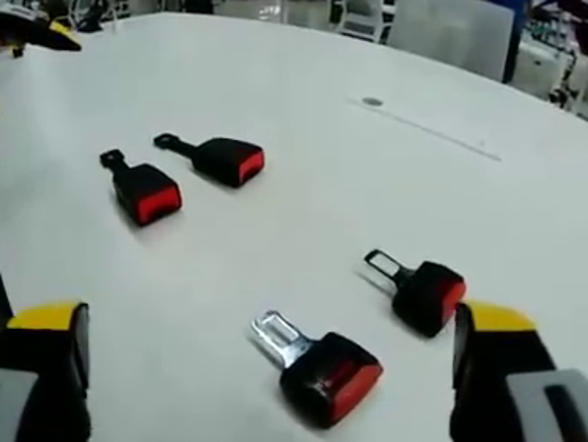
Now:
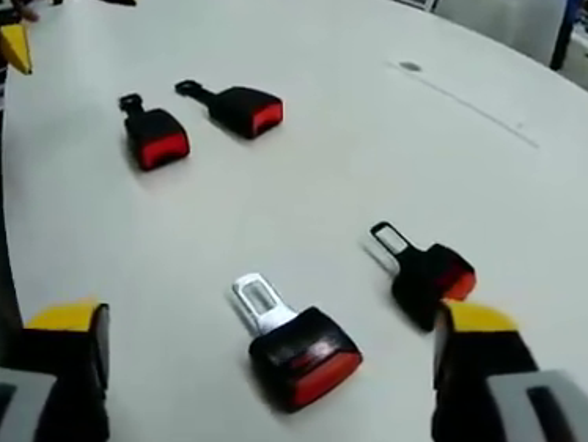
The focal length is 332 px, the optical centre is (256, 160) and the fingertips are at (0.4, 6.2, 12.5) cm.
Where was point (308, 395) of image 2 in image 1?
[342, 409]
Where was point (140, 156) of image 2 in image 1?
[135, 212]
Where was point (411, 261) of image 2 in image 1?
[405, 281]
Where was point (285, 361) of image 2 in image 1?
[319, 382]
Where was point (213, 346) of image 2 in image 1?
[243, 382]
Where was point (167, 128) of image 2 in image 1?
[157, 182]
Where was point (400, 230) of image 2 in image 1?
[391, 255]
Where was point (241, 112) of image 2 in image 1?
[226, 162]
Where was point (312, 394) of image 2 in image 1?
[345, 407]
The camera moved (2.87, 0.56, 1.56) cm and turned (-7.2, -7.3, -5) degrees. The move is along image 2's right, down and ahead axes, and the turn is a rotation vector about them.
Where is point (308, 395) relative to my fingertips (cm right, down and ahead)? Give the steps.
Same point in image 1: (342, 409)
Lens distortion: too large to triangulate
Estimated depth ~ 13.3 cm
Right of the camera ~ 2.6 cm
Down from the camera ~ 11.6 cm
From the fingertips = (right, down, depth) - fingertips = (2.6, 11.6, 13.3) - (0.4, 6.2, 12.5) = (2.2, 5.4, 0.8) cm
If I closed now, would that point be between the fingertips? no
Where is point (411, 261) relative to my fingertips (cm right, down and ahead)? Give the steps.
Same point in image 1: (405, 281)
Lens distortion: too large to triangulate
Estimated depth ~ 19.1 cm
Right of the camera ~ 10.0 cm
Down from the camera ~ 6.5 cm
From the fingertips = (right, down, depth) - fingertips = (10.0, 6.5, 19.1) - (0.4, 6.2, 12.5) = (9.6, 0.3, 6.6) cm
If I closed now, would that point be between the fingertips? no
